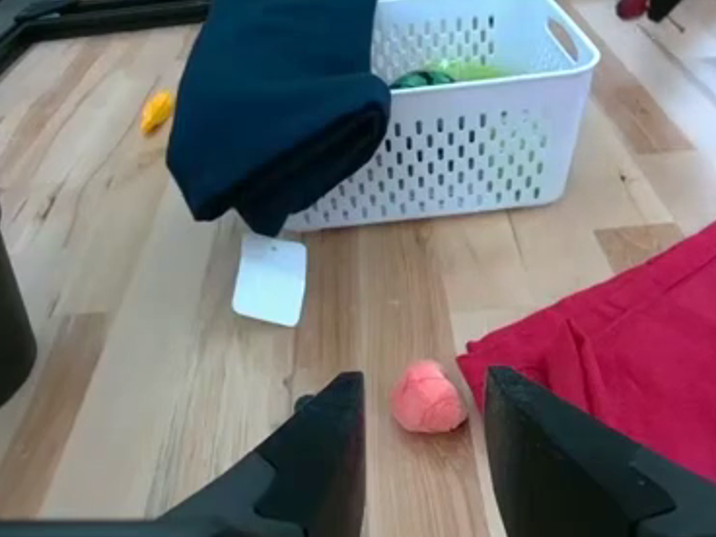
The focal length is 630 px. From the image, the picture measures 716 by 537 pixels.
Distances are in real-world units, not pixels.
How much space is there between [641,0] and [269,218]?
478mm

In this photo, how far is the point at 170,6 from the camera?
72.2 cm

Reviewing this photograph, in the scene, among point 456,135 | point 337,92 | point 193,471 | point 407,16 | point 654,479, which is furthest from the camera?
point 407,16

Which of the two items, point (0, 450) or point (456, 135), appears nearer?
point (0, 450)

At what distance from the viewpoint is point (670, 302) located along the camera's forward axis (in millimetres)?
290

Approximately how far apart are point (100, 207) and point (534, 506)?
405 millimetres

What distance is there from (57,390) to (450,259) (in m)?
0.211

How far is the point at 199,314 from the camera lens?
33.3cm

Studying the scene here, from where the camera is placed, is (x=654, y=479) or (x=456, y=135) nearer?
(x=654, y=479)

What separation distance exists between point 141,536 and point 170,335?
301 millimetres

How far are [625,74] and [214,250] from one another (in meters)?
0.356

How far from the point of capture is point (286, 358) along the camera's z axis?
304 millimetres

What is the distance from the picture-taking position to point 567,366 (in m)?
0.253

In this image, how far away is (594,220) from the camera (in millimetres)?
362

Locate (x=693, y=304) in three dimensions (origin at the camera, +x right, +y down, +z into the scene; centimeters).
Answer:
(15.4, 1.7, 28.6)

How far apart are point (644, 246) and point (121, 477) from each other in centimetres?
28.5

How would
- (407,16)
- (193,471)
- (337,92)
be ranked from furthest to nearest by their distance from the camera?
(407,16) → (337,92) → (193,471)

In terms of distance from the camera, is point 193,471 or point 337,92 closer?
point 193,471

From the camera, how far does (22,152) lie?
19.74 inches

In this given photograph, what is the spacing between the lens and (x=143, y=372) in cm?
30.5

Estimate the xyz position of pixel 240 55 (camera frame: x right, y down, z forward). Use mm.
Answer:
(-63, -114, 342)

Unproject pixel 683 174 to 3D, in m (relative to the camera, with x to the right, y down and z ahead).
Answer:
(0.202, -0.058, 0.389)

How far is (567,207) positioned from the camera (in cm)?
37.5
